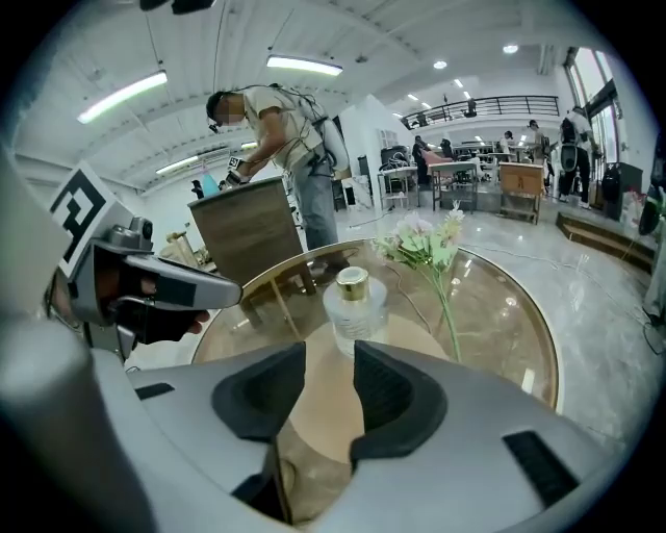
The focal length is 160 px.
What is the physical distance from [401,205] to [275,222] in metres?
2.710

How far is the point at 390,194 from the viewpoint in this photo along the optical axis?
2955mm

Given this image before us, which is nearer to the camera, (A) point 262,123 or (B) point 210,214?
(B) point 210,214

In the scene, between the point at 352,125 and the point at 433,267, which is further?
the point at 352,125

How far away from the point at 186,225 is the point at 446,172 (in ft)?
20.981

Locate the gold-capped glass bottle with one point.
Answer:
[355, 308]

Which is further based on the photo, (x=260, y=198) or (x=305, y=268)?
(x=260, y=198)

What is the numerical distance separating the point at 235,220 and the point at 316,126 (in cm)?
81.1

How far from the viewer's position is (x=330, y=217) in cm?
98.7

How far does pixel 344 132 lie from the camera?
320.5 centimetres

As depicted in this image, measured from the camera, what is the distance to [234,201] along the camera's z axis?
2.059 feet

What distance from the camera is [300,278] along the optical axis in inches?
19.23

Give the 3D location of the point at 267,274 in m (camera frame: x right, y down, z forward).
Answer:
(-0.180, 0.032, 0.429)

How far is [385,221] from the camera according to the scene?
2186mm

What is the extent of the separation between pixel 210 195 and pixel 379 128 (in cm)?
453.2

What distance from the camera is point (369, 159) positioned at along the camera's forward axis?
9.561 ft

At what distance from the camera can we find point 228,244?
661mm

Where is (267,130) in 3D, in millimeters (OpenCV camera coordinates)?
(-362, -764, 705)
